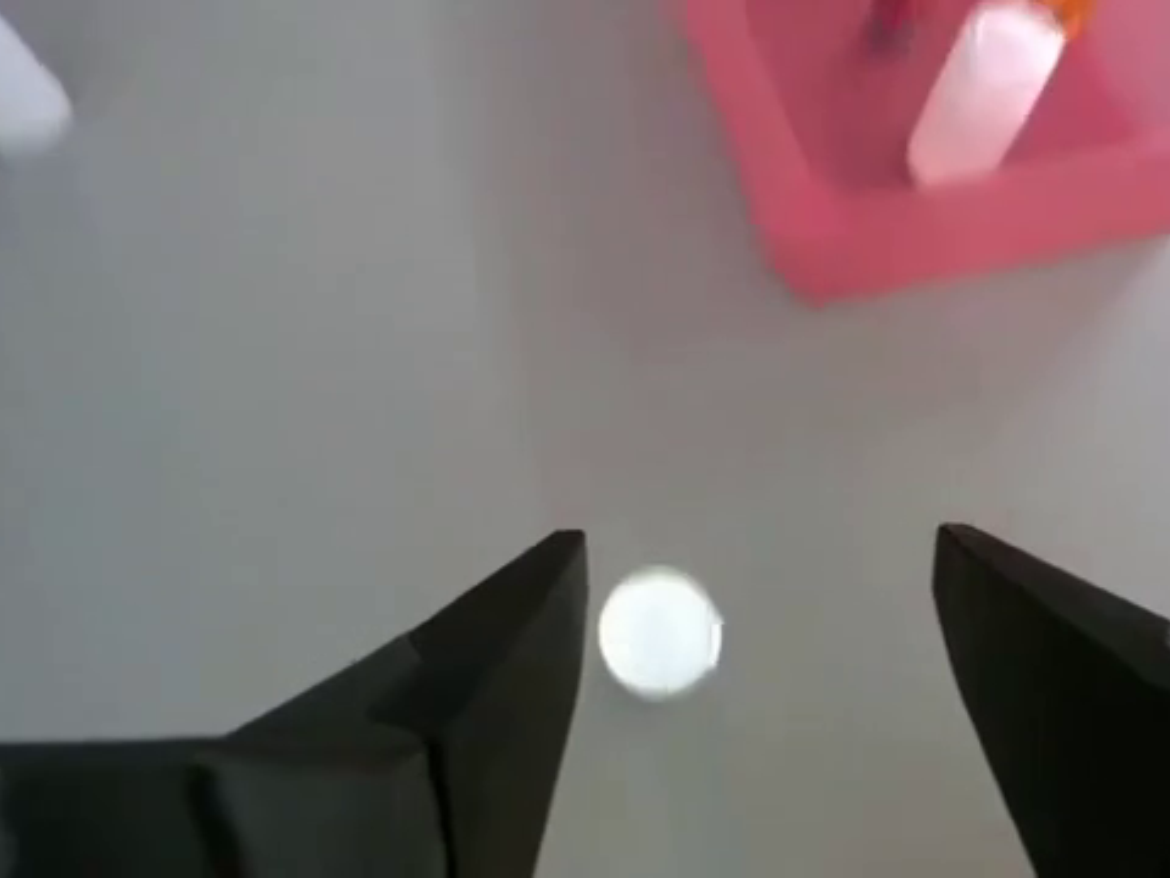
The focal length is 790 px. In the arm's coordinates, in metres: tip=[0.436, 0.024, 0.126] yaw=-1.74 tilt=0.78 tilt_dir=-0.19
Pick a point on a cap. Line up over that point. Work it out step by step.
Cap: pixel (656, 628)
Going straight down, the gripper lands at: (731, 681)
Gap right in the image: about -0.019 m
Gap up in the image: about 0.004 m
Image right, in the arm's axes = (cos(yaw), sin(yaw)) = (cos(-1.74), sin(-1.74)) = (-0.168, -0.986)
Image up, in the arm's axes = (-sin(yaw), cos(yaw)) = (0.986, -0.168)
Move = gap right * image right + gap up * image up = -0.019 * (-0.168, -0.986) + 0.004 * (0.986, -0.168) = (0.007, 0.018) m
New position = tip + move = (0.436, 0.024) + (0.007, 0.018) = (0.443, 0.042) m
Length of the move = sqrt(0.007^2 + 0.018^2) = 0.019 m
Lined up already (within 0.02 m)? 0.019 < 0.02, so yes
